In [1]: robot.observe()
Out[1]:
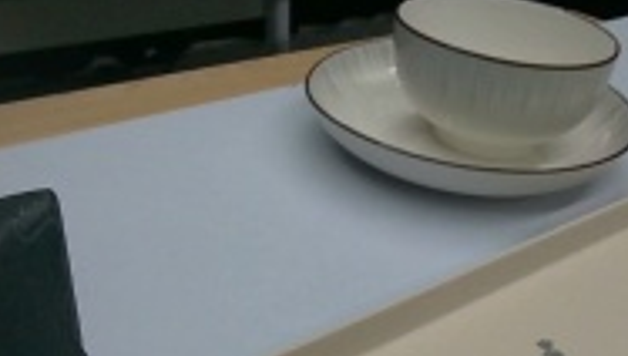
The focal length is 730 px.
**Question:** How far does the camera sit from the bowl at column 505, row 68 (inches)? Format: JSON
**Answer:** {"answer_in": 13.0}

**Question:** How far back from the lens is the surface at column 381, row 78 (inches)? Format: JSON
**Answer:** {"answer_in": 18.0}

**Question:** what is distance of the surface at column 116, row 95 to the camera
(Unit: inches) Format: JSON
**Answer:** {"answer_in": 20.2}

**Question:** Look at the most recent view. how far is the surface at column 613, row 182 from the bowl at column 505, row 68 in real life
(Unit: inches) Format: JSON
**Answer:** {"answer_in": 4.2}

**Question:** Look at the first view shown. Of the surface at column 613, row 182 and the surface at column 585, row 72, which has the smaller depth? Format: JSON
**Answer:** {"answer": "surface at column 585, row 72"}

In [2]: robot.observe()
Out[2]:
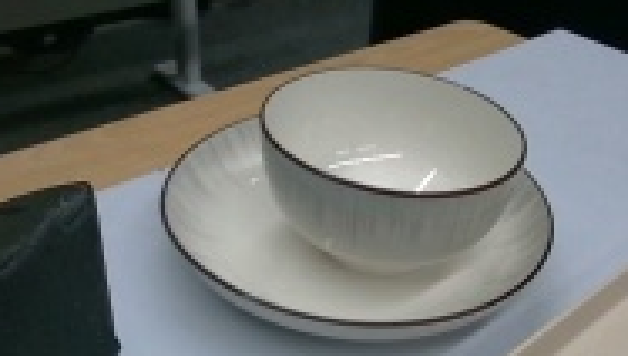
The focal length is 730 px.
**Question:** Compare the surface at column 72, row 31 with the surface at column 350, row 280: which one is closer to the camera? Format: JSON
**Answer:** {"answer": "surface at column 350, row 280"}

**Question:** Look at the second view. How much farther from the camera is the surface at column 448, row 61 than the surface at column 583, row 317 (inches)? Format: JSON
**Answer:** {"answer_in": 12.1}

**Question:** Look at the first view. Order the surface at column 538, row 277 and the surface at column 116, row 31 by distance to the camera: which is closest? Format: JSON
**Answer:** {"answer": "surface at column 538, row 277"}

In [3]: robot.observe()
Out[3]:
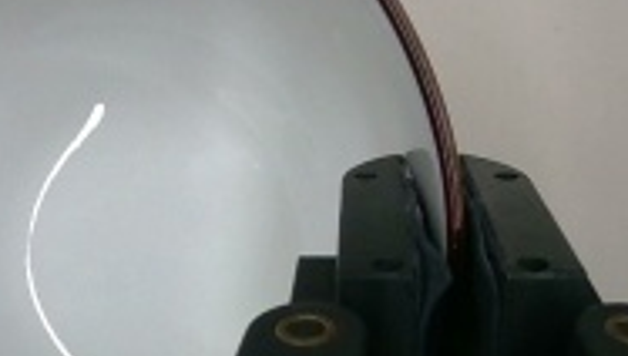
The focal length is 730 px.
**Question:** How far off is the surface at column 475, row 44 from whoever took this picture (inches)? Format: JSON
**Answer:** {"answer_in": 6.4}

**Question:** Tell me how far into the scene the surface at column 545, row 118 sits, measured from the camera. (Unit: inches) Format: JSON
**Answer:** {"answer_in": 6.3}

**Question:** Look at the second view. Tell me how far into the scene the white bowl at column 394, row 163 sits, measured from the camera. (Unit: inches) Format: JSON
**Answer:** {"answer_in": 14.9}

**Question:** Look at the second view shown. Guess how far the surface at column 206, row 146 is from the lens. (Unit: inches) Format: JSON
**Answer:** {"answer_in": 15.1}

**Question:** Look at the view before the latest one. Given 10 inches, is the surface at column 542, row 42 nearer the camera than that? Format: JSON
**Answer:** {"answer": false}

